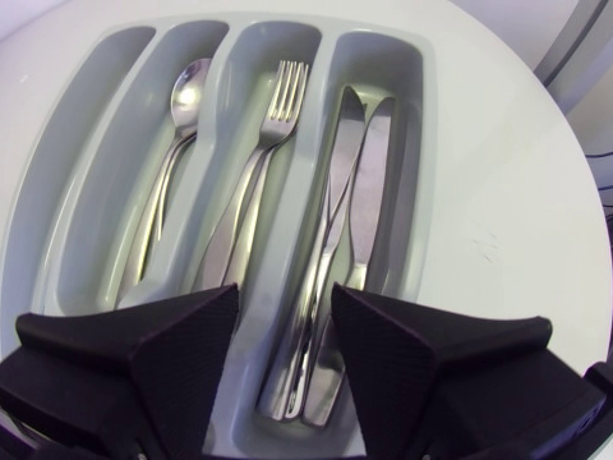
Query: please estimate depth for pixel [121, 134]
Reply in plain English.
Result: Pixel [121, 134] sits about 16.0 centimeters away.
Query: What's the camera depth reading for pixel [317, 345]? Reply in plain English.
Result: The depth is 15.3 centimeters.
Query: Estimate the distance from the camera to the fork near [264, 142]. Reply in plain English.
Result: 18.3 centimeters from the camera.
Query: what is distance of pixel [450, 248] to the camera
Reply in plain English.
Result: That's 17.4 centimeters.
